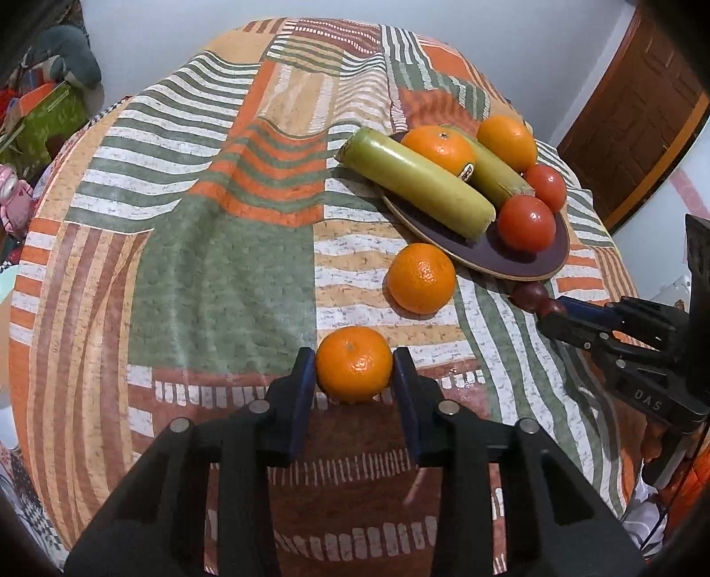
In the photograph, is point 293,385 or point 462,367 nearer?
point 293,385

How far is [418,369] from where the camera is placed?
5.16 inches

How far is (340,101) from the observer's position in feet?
0.85

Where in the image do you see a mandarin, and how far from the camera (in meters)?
(354, 365), 0.104 meters

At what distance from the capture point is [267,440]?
0.07 m

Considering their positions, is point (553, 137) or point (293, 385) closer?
point (293, 385)

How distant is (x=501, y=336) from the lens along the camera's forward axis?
14.8 centimetres

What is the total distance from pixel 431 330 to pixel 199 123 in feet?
0.90

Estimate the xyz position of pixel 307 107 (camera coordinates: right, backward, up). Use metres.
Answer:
(-0.054, -0.254, 0.199)

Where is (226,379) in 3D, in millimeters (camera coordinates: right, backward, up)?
(-58, -107, -42)

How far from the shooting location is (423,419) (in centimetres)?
7.5

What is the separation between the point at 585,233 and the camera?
0.845ft

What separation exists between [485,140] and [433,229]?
0.12 meters

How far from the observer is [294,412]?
79mm

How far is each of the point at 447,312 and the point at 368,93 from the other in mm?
256

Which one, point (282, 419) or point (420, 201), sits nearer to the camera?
point (282, 419)

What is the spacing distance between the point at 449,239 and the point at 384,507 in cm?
16.5

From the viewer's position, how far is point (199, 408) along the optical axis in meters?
0.10
